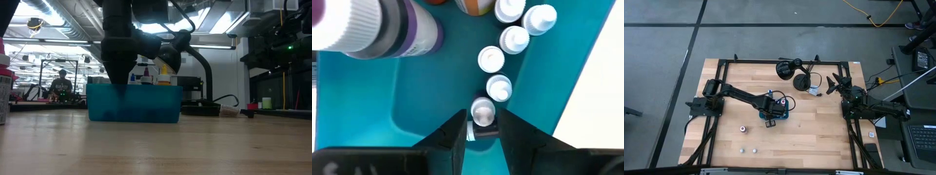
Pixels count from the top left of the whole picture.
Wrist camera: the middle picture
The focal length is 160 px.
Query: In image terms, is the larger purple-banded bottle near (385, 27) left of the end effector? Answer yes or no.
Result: Yes
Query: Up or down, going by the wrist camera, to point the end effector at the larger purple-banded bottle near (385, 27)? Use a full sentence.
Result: For the jaws to point directly at the larger purple-banded bottle near (385, 27), the camera frame direction is up.
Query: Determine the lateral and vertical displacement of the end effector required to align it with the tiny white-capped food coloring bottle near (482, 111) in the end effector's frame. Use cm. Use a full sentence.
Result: Pointing the fingers straight at the tiny white-capped food coloring bottle near (482, 111) calls for a shift of 0.1 centimeters to the left and 0.3 centimeters up.
